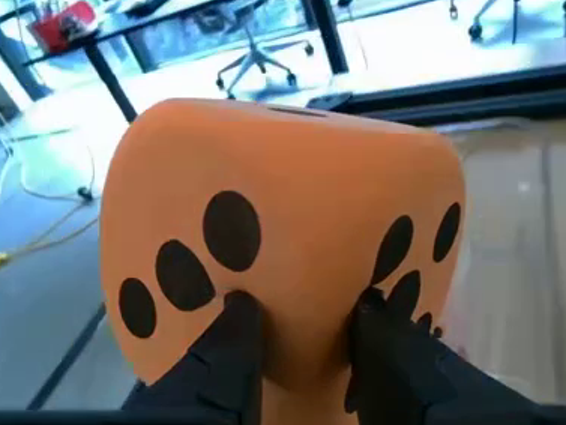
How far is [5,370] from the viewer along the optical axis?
1866 millimetres

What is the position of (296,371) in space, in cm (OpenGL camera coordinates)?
(0.3, -3.4, -10.2)

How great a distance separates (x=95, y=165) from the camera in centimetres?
310.2

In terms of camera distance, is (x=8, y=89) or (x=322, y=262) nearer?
(x=322, y=262)

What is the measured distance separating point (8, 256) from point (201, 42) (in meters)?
2.092

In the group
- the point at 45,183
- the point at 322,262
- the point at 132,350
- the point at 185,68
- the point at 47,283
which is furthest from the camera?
the point at 185,68

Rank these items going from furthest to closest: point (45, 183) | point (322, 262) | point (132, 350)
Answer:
point (45, 183) → point (132, 350) → point (322, 262)

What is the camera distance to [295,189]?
0.094 m

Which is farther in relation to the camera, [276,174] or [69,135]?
[69,135]

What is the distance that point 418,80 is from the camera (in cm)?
61.8

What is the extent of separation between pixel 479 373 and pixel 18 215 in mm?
3351

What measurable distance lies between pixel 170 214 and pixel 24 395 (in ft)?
6.475

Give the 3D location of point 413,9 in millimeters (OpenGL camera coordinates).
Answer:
(780, 1220, -3024)

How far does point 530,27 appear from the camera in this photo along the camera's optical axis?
243.6 cm

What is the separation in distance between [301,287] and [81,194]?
3008mm

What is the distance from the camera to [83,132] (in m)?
3.638

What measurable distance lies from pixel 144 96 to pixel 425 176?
3.767 meters

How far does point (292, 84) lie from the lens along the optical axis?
2.916 m

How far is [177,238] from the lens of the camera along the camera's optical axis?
11.7cm

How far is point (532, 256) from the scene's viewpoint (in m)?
0.387

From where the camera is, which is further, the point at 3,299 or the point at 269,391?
the point at 3,299

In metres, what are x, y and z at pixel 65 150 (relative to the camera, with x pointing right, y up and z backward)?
(-1.623, 0.459, -3.511)
